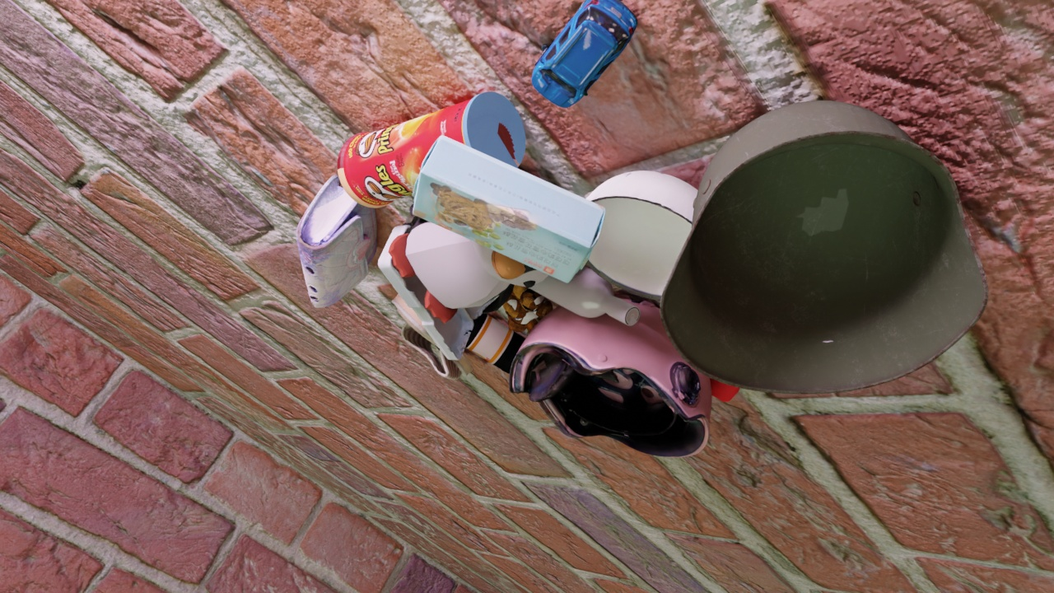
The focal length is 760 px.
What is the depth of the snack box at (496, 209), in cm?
71.5
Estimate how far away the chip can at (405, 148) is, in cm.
80.3
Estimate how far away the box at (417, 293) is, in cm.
95.2
